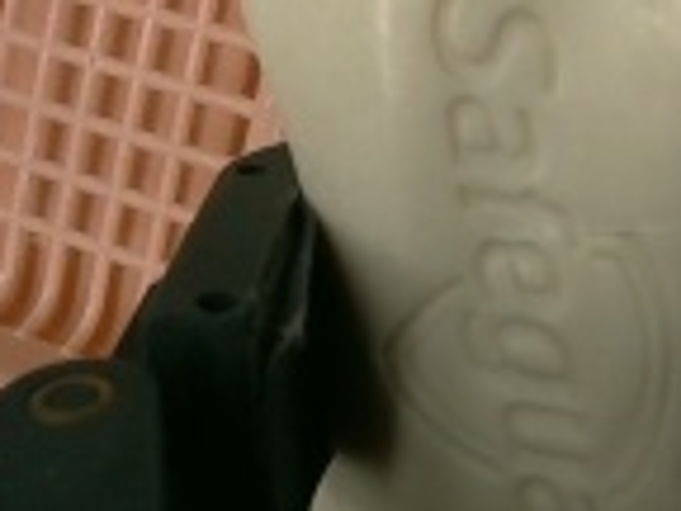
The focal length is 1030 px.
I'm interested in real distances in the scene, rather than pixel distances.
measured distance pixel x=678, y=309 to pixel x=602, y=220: 10 millimetres
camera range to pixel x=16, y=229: 173 millimetres
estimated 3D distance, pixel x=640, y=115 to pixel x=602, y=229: 9 millimetres
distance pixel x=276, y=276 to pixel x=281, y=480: 16 millimetres
